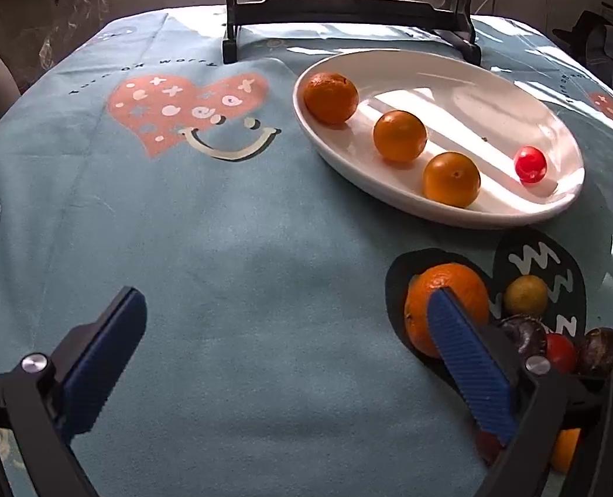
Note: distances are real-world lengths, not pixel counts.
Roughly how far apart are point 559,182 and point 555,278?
0.09 meters

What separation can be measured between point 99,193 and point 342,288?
17.5 cm

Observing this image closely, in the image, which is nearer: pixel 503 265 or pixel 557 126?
pixel 503 265

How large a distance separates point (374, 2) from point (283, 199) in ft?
1.22

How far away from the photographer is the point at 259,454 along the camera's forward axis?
0.14 m

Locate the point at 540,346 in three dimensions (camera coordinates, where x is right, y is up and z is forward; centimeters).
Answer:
(10.7, -5.0, 13.7)

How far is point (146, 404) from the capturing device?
14.6cm

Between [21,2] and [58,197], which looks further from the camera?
[21,2]

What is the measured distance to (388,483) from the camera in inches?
5.18

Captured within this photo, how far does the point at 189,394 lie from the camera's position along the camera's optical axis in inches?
6.00

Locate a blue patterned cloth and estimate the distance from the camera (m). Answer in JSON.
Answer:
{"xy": [198, 227], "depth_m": 0.212}

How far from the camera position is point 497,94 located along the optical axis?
1.051 feet

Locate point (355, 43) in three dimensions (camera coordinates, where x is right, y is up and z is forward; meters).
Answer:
(0.068, 0.268, 0.418)

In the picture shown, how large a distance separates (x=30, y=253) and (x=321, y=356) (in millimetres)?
188

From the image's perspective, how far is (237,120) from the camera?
0.29 metres

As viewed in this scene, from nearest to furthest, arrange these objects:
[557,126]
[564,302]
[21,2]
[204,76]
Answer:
[564,302]
[557,126]
[204,76]
[21,2]

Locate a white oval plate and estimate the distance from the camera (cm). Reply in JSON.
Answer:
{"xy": [508, 92], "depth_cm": 31.3}

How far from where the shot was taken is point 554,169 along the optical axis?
0.25 m

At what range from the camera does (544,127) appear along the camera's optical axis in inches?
11.01
